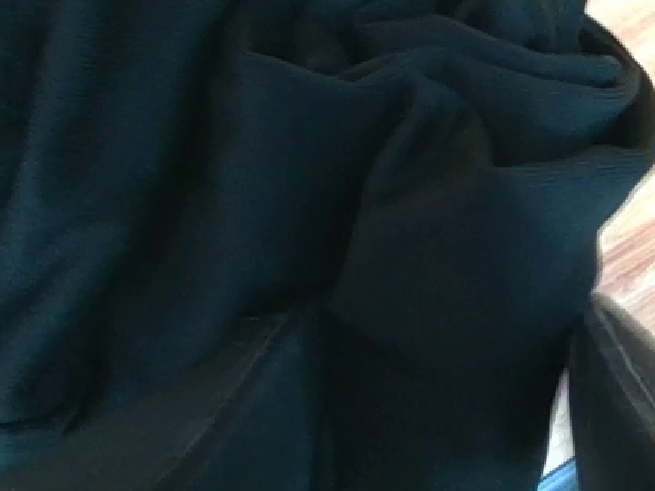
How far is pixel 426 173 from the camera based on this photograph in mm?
127

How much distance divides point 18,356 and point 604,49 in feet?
0.313

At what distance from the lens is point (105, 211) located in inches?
5.13

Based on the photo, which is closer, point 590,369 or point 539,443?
point 590,369

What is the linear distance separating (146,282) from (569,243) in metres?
0.057

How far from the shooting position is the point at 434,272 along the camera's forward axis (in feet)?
0.414

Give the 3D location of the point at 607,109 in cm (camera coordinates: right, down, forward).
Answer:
(4.0, -1.9, 13.4)

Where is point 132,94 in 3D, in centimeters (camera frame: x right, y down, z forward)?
(-2.4, -1.9, 12.6)

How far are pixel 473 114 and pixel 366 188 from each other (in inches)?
0.69

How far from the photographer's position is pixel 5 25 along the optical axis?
12.2cm

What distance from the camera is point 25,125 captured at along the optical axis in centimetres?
12.8

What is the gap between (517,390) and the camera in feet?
0.439

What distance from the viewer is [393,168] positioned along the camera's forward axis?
12.7 cm

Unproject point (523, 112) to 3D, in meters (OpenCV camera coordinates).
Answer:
(0.027, -0.018, 0.131)

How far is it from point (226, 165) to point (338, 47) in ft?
0.074

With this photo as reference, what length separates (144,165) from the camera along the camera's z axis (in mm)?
129

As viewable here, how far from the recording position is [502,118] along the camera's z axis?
0.131 metres

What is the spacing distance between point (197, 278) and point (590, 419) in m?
0.053

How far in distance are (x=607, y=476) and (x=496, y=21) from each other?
6.5 cm
